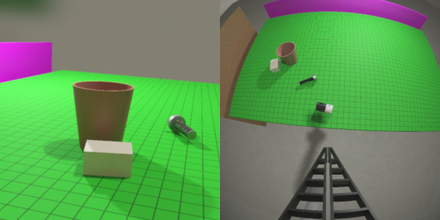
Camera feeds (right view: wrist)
Compute the x-y correction (tool frame, no approach) needed to point the gripper at the bolt. I need it in centimeters.

Go 7.9 centimeters to the left and 9.2 centimeters up.

Forward gap along the gripper's pointing direction between gripper tips and the bolt, in centimeters?

It's 35.1 centimeters.

Gripper aimed at the battery, within 4 centimeters? Return a boolean.

true

How far away along the pointing direction is the battery from the gripper fingertips, in centimeters?

The battery is 28.1 centimeters ahead.

